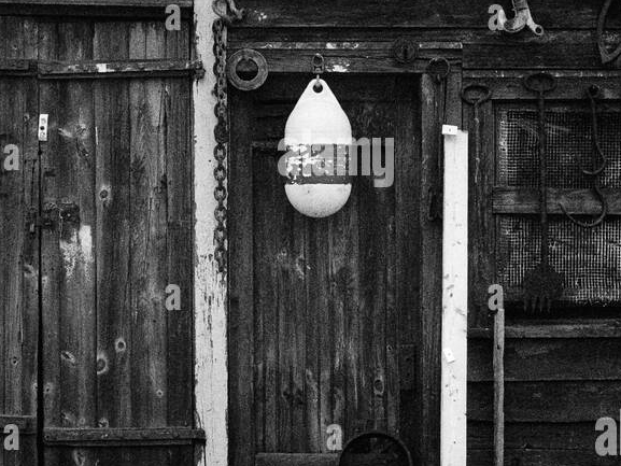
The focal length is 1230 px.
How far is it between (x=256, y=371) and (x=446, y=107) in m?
1.66

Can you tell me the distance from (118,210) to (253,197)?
684 millimetres

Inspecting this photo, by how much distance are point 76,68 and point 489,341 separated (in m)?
2.51

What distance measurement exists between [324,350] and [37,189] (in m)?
1.67

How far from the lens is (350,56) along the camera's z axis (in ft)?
20.4

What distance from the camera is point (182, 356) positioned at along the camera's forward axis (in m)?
6.27

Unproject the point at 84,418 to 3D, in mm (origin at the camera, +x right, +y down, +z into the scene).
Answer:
(-1146, 939, 6298)

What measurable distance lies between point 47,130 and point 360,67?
1610mm

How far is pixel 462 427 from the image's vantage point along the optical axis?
618 cm

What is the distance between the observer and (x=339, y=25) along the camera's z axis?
624 centimetres

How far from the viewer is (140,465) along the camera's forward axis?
6.29 meters

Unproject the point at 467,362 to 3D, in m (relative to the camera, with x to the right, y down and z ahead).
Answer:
(0.80, 0.66, 6.28)

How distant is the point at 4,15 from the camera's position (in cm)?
625

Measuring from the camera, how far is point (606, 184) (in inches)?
246

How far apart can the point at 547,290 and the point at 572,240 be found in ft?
0.95

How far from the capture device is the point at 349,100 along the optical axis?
6.31 metres

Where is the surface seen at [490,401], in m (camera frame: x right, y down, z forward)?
(0.92, 0.87, 6.32)

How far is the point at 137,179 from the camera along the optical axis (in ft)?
20.6
